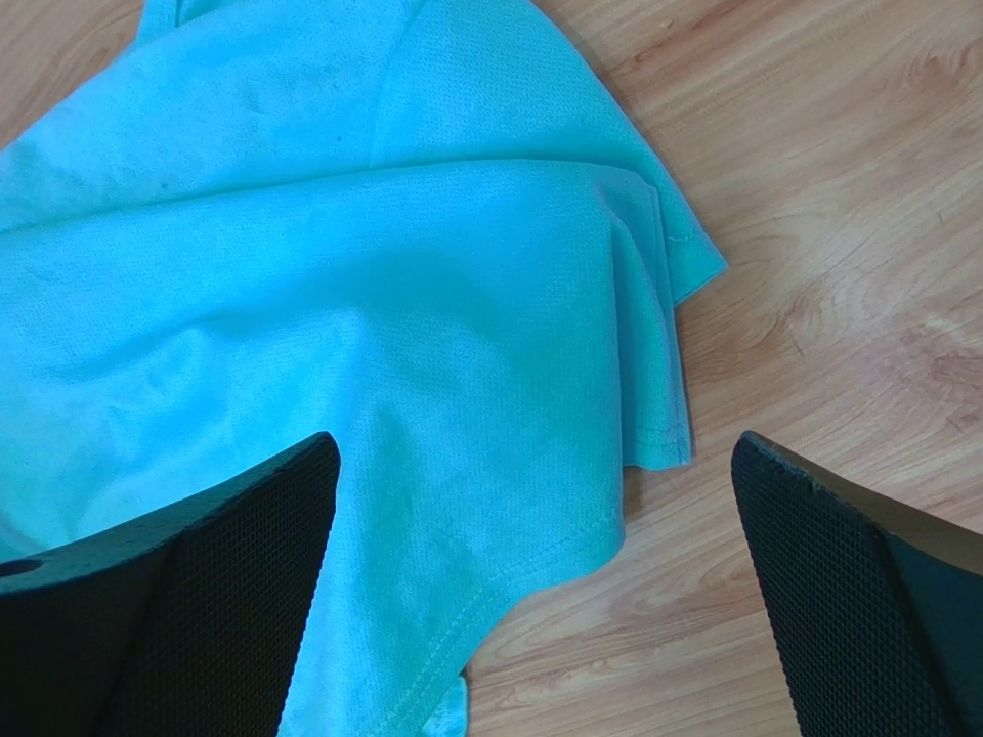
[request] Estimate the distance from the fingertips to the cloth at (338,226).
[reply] 14.4 cm
